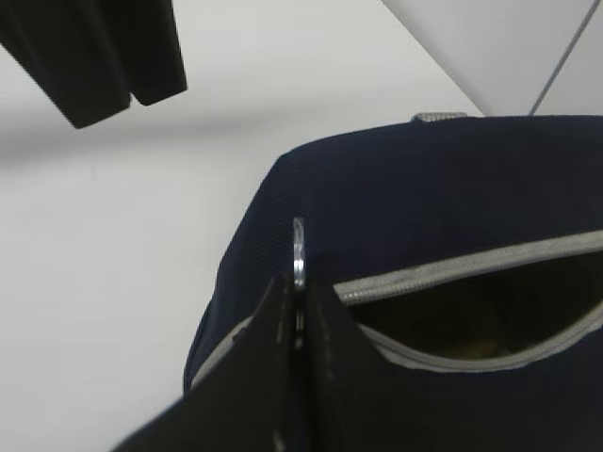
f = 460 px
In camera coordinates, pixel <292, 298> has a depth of 0.102m.
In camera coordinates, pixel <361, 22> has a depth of 0.678m.
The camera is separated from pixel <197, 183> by 0.457m.
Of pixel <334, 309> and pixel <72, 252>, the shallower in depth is pixel <334, 309>.
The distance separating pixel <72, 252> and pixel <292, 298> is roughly 0.355m.
